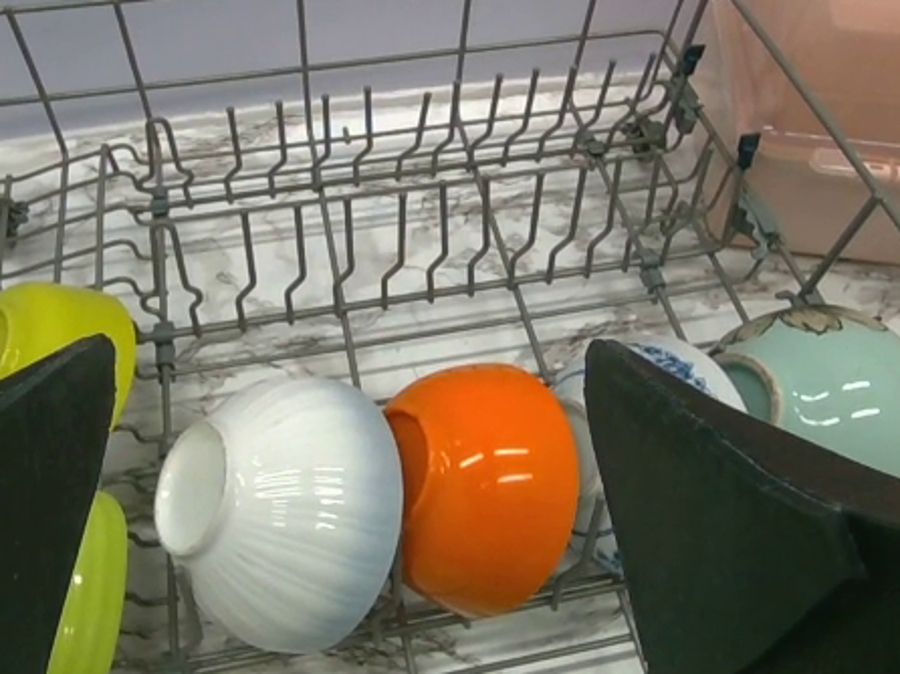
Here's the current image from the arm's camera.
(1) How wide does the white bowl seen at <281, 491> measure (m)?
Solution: ~0.10 m.
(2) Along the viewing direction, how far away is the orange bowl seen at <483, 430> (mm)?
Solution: ~337 mm.
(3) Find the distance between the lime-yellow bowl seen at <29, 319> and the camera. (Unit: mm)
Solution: ~376 mm.
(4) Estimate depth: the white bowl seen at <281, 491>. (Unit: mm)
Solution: ~304 mm.
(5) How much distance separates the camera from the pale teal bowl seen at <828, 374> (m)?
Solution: ~0.35 m.
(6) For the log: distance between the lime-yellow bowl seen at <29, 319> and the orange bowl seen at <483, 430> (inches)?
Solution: ~9 in.
